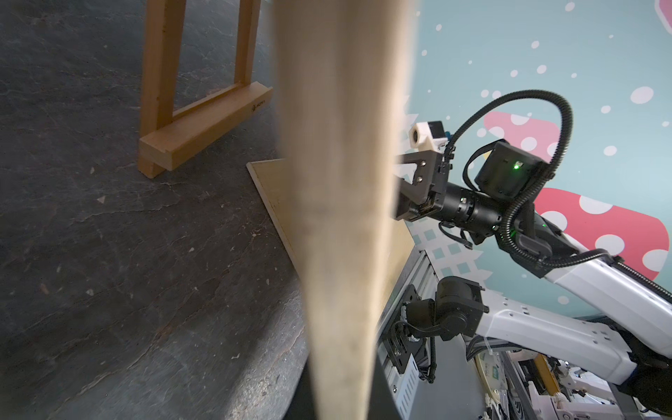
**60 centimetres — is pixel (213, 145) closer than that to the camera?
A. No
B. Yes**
B. Yes

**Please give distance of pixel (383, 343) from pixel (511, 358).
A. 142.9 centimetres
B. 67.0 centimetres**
B. 67.0 centimetres

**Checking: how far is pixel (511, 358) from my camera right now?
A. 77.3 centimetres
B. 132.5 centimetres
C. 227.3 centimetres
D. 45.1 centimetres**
A. 77.3 centimetres

